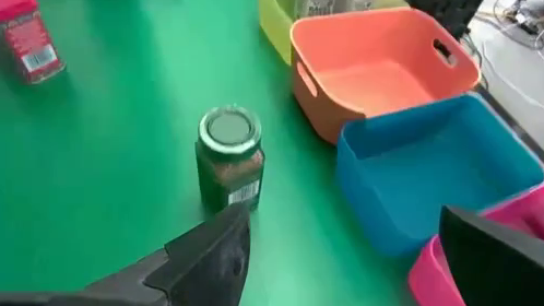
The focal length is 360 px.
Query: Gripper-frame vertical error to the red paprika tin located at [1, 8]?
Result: 6.9 cm up
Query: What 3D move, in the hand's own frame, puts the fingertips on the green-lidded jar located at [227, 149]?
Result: 7.2 cm left; 2.5 cm down; 13.3 cm forward
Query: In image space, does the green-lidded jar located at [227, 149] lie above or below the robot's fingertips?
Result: Above
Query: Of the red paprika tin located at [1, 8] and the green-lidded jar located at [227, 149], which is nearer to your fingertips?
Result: The green-lidded jar
